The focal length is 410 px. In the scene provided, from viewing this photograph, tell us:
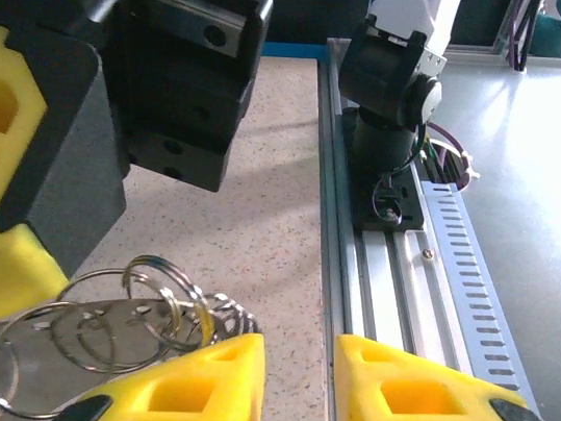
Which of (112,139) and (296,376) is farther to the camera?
(296,376)

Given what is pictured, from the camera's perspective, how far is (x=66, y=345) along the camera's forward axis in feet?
1.005

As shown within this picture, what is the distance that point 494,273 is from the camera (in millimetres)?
359

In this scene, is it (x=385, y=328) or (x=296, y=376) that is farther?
(x=385, y=328)

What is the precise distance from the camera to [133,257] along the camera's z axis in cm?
36.4

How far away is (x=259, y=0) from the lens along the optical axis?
0.098 meters

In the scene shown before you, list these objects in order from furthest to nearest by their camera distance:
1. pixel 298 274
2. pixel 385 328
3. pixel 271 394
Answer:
pixel 298 274 → pixel 385 328 → pixel 271 394

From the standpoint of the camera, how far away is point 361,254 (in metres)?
0.376

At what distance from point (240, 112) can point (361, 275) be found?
270 millimetres

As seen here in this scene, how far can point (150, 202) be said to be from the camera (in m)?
0.411

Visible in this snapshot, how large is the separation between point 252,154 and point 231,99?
0.357 m

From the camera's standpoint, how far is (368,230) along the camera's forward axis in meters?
0.391

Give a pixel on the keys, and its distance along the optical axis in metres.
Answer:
(39, 322), 0.319 metres

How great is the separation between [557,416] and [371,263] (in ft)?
0.568

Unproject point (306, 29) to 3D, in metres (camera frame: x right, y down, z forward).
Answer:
(0.043, -0.299, 0.666)

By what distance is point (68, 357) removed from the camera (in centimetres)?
30.1

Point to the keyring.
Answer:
(117, 327)

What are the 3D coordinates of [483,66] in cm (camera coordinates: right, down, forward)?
(32.4, -23.0, 63.0)

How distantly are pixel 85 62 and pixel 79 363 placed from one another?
0.280 m
